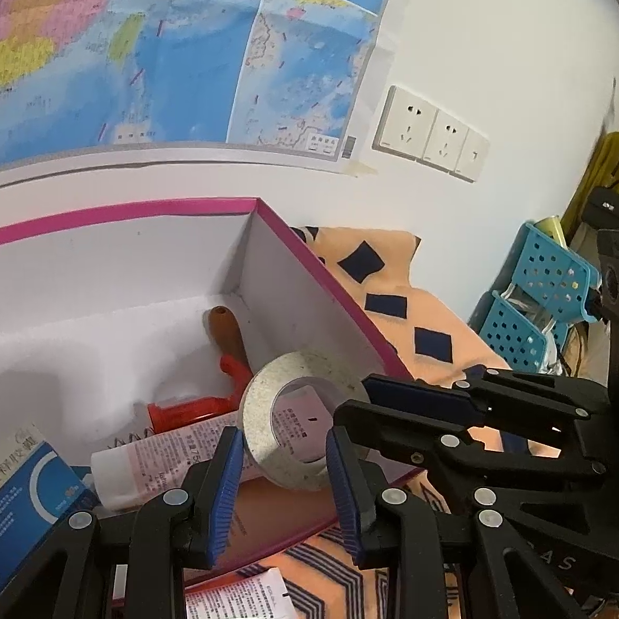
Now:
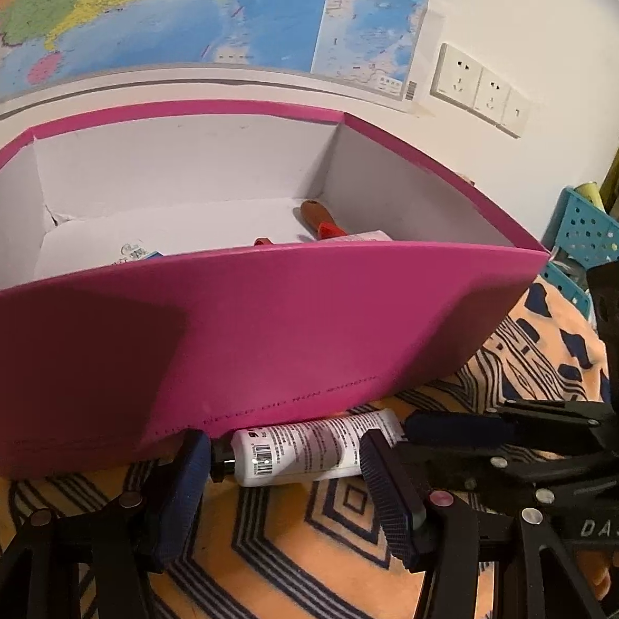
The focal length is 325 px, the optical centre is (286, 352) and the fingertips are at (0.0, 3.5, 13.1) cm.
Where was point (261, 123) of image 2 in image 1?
[160, 225]
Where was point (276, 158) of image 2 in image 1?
[183, 258]
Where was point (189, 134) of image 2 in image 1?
[85, 246]
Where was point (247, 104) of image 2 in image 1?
[142, 206]
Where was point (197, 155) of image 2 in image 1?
[98, 266]
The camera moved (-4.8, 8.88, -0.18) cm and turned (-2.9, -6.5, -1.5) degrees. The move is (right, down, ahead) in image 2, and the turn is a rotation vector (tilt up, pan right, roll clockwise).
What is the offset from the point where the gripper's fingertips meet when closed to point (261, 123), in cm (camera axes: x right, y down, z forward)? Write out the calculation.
In image 1: (160, 225)
Lens distortion: too large to triangulate
Estimated depth ≈ 23.7 cm
Right of the camera ≈ -2.2 cm
Down from the camera ≈ -20.5 cm
Offset = (right, down, depth) − fingertips = (-2.2, -20.5, 23.7) − (0.0, 3.5, 13.1) = (-2.2, -24.0, 10.6) cm
Between the fingers? no
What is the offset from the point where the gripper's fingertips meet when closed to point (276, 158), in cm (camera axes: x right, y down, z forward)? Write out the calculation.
In image 1: (183, 258)
Lens distortion: too large to triangulate
Estimated depth ≈ 27.1 cm
Right of the camera ≈ -1.0 cm
Down from the camera ≈ -18.5 cm
Offset = (right, down, depth) − fingertips = (-1.0, -18.5, 27.1) − (0.0, 3.5, 13.1) = (-1.0, -22.0, 14.0) cm
Between the fingers? no
